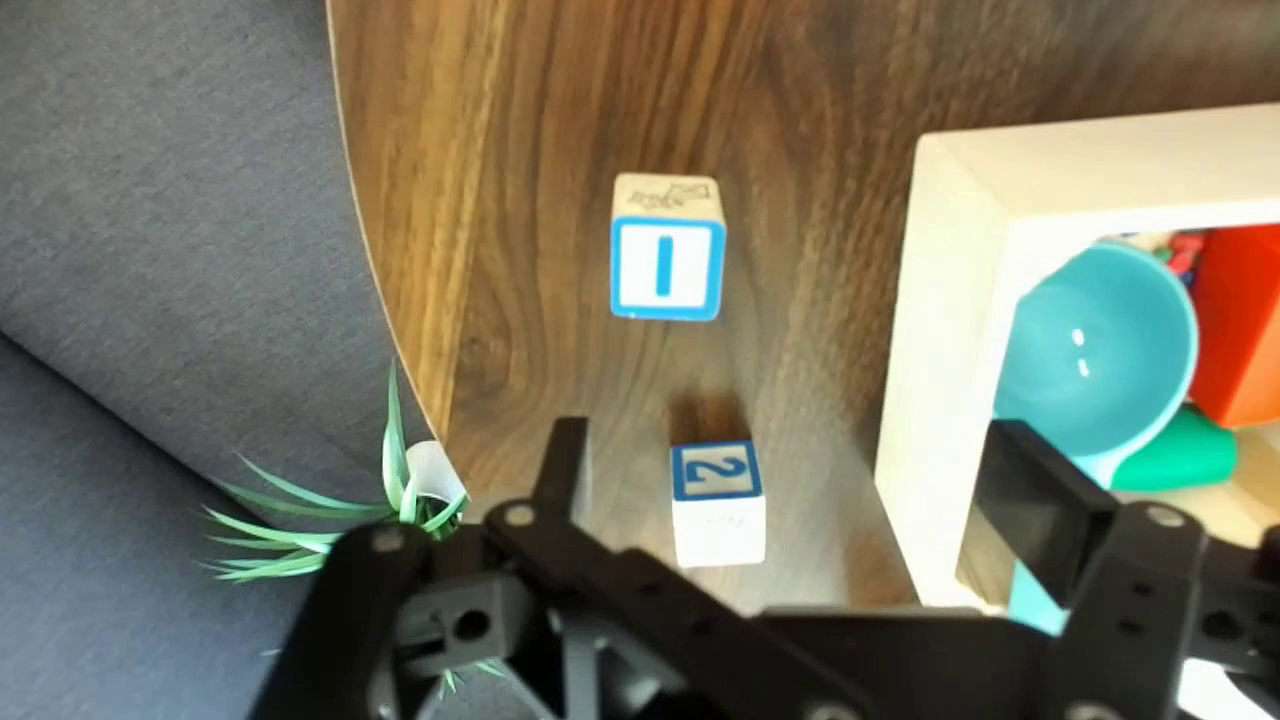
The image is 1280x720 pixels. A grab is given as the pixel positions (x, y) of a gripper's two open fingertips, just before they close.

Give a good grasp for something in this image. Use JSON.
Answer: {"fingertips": [[641, 490], [785, 481]]}

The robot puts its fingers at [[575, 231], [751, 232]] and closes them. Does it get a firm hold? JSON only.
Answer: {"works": true}

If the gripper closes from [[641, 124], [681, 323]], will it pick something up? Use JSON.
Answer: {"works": true}

